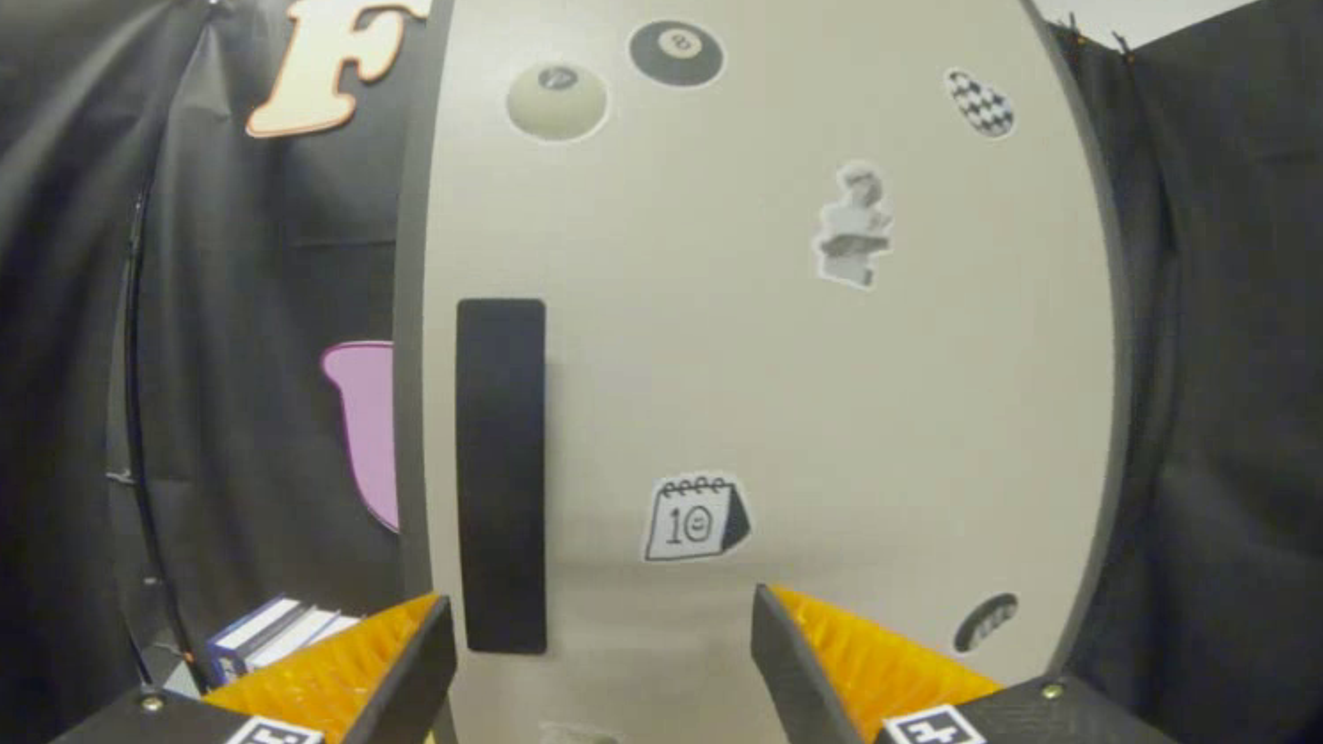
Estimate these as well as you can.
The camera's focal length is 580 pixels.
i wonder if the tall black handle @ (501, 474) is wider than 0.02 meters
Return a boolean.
True

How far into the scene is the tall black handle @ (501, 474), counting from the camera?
19.4 centimeters

